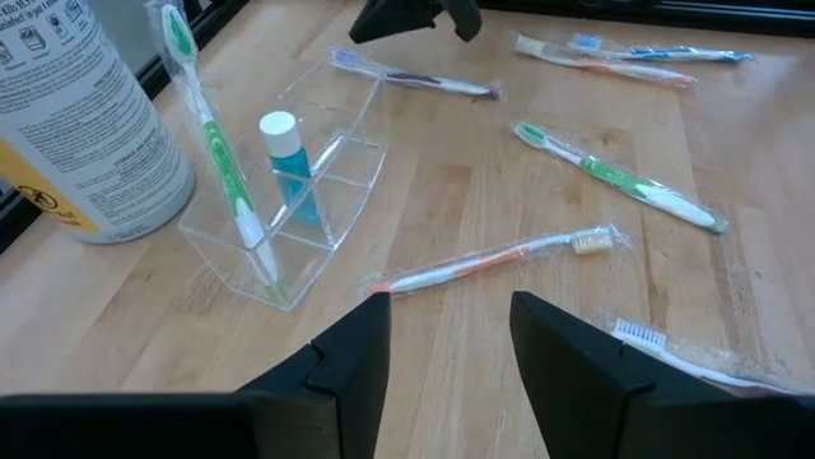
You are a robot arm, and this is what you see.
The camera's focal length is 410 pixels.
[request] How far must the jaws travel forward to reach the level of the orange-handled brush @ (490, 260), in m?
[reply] about 0.178 m
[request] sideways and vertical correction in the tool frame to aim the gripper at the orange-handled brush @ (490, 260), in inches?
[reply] right: 1.9 in, down: 2.6 in
